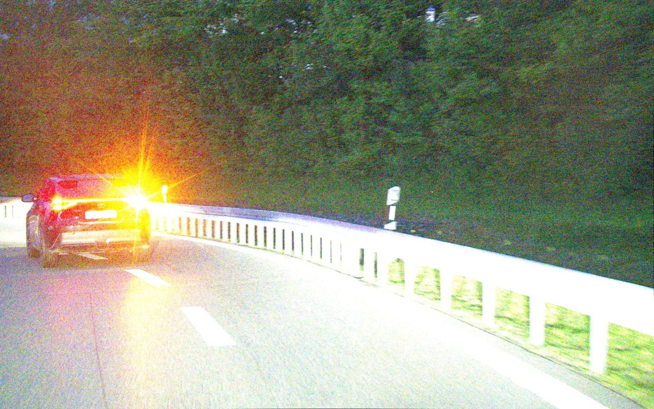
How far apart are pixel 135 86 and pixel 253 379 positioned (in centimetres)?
3315

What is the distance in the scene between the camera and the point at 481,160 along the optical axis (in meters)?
22.0

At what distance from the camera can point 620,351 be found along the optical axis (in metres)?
10.1

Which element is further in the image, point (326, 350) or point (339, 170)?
point (339, 170)

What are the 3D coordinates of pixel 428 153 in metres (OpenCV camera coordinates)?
(2.23, -1.01, 25.22)

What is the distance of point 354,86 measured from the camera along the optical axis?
3004cm

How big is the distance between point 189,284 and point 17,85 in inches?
1391

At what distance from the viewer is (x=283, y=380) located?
8.96 meters

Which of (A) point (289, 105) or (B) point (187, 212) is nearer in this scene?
(B) point (187, 212)

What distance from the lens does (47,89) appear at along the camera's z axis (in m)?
48.2

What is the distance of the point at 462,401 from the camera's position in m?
8.03

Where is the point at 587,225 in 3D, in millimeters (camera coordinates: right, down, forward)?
(3630, 338, 16154)

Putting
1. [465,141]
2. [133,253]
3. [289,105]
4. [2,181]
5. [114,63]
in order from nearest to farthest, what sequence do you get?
[133,253] < [465,141] < [289,105] < [114,63] < [2,181]

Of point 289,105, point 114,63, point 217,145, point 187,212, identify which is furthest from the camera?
point 114,63

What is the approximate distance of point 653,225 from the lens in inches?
579

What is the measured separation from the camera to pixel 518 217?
59.2 ft

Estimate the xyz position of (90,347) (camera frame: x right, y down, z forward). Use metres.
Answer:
(-2.17, 1.36, 10.82)

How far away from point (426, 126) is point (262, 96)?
10.8m

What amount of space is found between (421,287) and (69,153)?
109 feet

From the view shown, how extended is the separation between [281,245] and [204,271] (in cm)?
408

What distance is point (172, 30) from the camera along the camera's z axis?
38.5 metres

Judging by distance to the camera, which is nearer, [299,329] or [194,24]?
[299,329]

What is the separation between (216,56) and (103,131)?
8.35 meters
